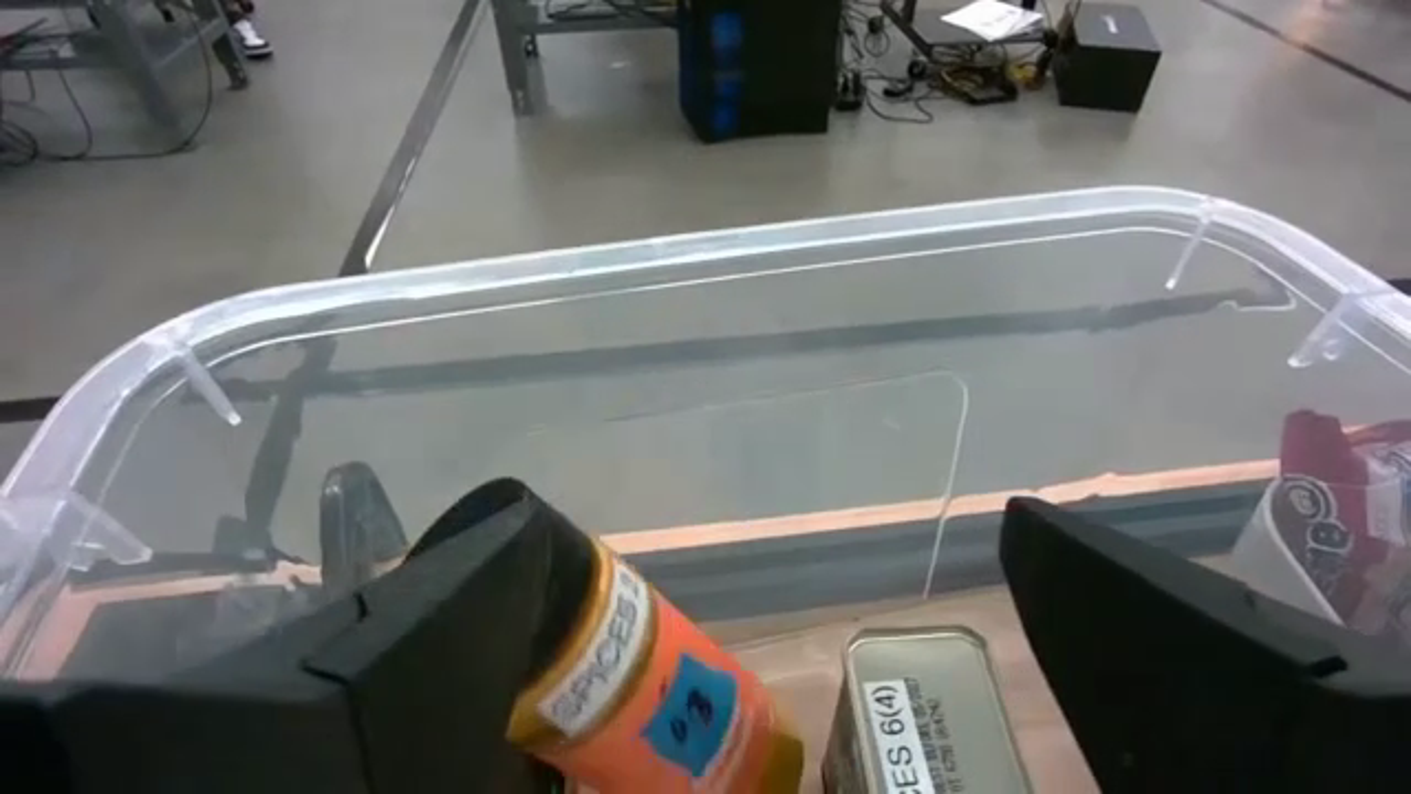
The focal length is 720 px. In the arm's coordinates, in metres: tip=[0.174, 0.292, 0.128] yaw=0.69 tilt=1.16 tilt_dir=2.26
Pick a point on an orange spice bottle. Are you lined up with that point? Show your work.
Orange spice bottle: at (642, 671)
Going straight down, the gripper lands at: (759, 754)
Gap right in the image: about -0.026 m
Gap up in the image: about 0.007 m
Image right, in the arm's axes = (cos(yaw), sin(yaw)) = (cos(0.69), sin(0.69)) = (0.771, 0.637)
Image up, in the arm's axes = (-sin(yaw), cos(yaw)) = (-0.637, 0.771)
Move = gap right * image right + gap up * image up = -0.026 * (0.771, 0.637) + 0.007 * (-0.637, 0.771) = (-0.025, -0.011) m
New position = tip + move = (0.174, 0.292) + (-0.025, -0.011) = (0.149, 0.281) m
Length of the move = sqrt((-0.025)^2 + (-0.011)^2) = 0.027 m
Lined up (within 0.02 m)? 0.027 >= 0.02, so no
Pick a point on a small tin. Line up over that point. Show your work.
Small tin: at (916, 706)
Going straight down, the gripper lands at: (759, 754)
Gap right in the image: about 0.032 m
Gap up in the image: about -0.003 m
Image right, in the arm's axes = (cos(yaw), sin(yaw)) = (cos(0.69), sin(0.69)) = (0.771, 0.637)
Image up, in the arm's axes = (-sin(yaw), cos(yaw)) = (-0.637, 0.771)
Move = gap right * image right + gap up * image up = 0.032 * (0.771, 0.637) + (-0.003) * (-0.637, 0.771) = (0.027, 0.018) m
New position = tip + move = (0.174, 0.292) + (0.027, 0.018) = (0.201, 0.310) m
Length of the move = sqrt(0.027^2 + 0.018^2) = 0.032 m
Lined up before the move (within 0.02 m)? 0.032 >= 0.02, so no
